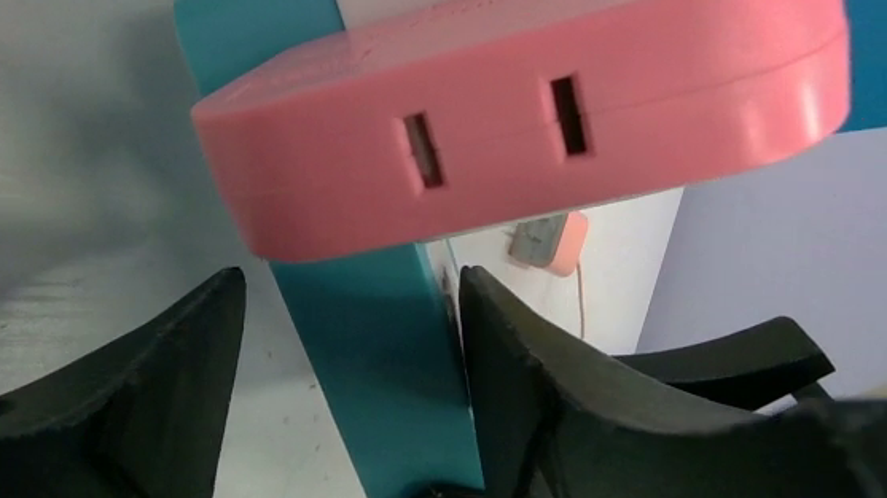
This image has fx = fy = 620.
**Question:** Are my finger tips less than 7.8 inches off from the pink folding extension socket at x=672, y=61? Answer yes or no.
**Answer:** yes

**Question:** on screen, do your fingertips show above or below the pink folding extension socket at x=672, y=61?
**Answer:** below

